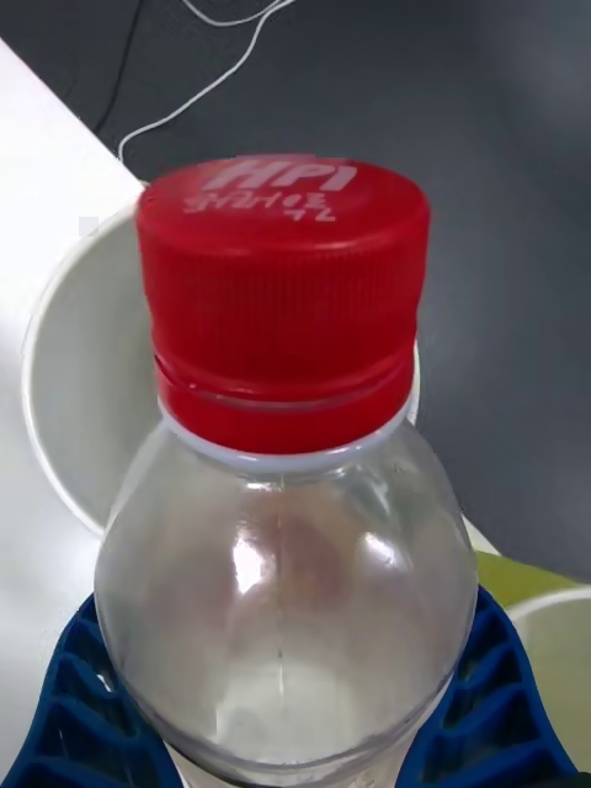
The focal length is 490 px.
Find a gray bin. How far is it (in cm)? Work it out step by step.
Pixel: (68, 383)
Endpoints: (74, 249), (101, 530)
Apparent span = √((101 - 74)² + (530 - 249)²) = 282 px
Actual span ≈ 14.8 cm
Distance from the camera = focal length × actual span / apparent span = 490 × 14.8 / 282 = 25.7 cm
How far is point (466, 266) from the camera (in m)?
1.231
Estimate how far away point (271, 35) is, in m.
1.323
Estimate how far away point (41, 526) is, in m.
0.470
